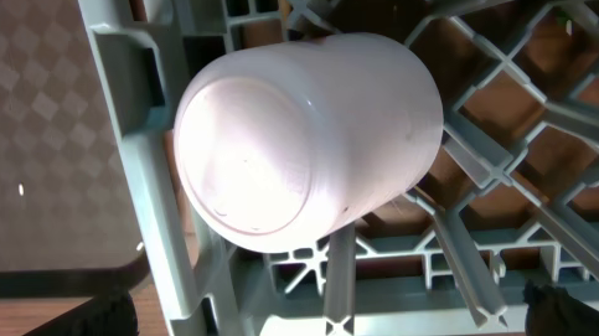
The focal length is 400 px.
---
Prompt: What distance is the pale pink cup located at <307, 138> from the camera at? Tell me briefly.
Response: It's 9.8 cm away.

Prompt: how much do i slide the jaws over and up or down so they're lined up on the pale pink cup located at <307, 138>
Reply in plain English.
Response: Needs 0.3 cm to the left and 3.8 cm up to point at the pale pink cup located at <307, 138>.

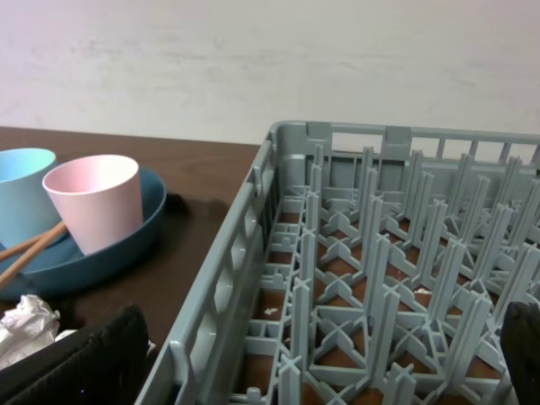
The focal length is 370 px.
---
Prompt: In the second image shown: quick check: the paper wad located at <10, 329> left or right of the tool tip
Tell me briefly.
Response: left

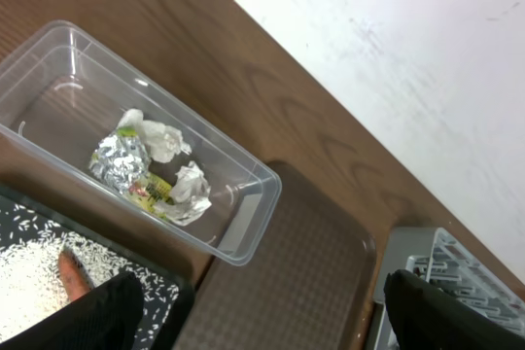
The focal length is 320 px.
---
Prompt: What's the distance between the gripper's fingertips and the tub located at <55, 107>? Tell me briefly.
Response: Something like 40.7 cm.

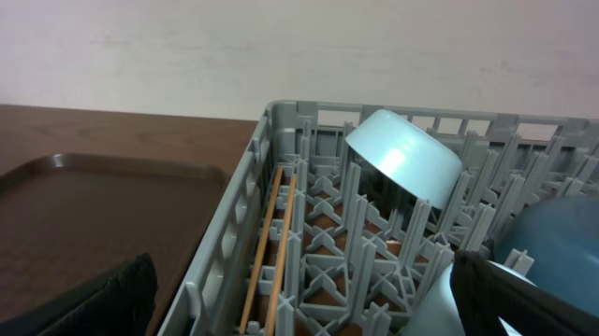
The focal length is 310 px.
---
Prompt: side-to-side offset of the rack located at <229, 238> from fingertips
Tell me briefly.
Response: Estimate: 5.1 cm to the left.

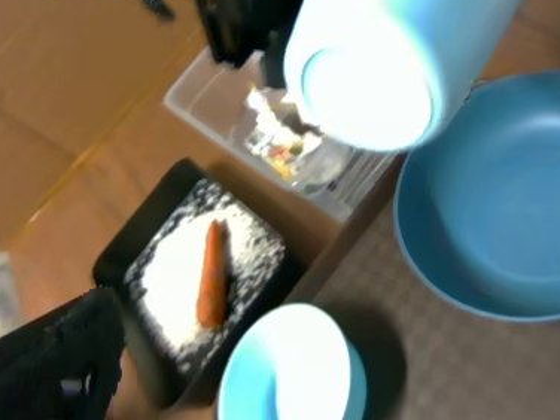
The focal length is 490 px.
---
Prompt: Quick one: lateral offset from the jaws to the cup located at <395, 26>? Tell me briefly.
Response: Estimate: 1.4 cm to the right.

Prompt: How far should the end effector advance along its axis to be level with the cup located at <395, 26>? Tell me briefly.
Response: 7.4 cm in the pointing direction.

